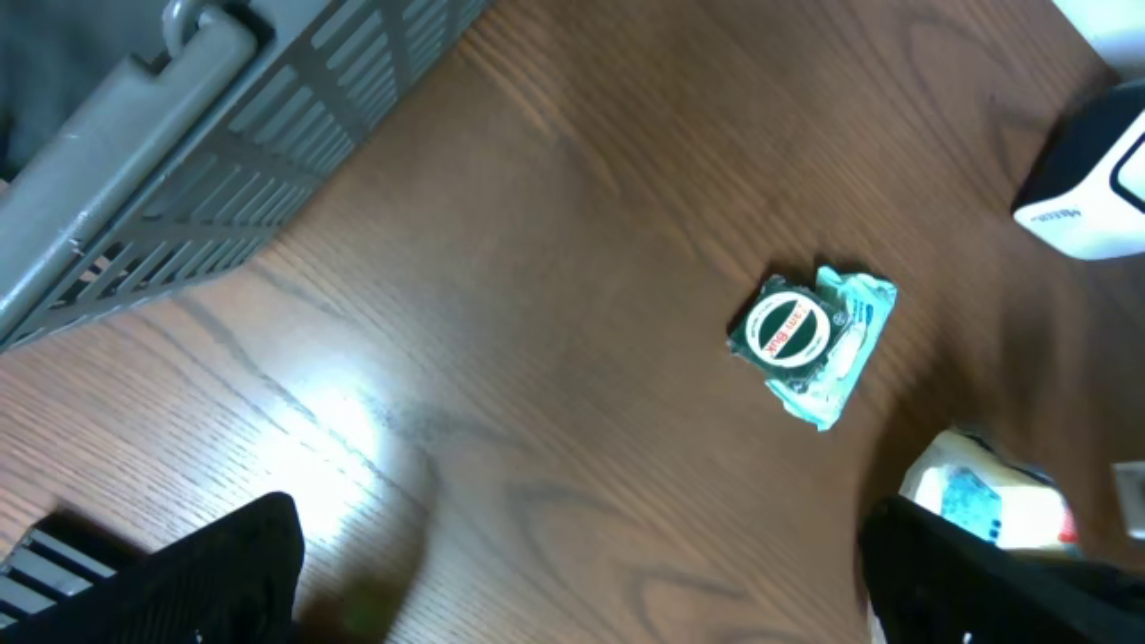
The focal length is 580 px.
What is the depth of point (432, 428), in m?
0.404
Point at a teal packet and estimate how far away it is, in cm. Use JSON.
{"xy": [852, 297], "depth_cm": 42.2}
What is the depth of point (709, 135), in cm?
42.2
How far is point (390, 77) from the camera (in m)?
0.285
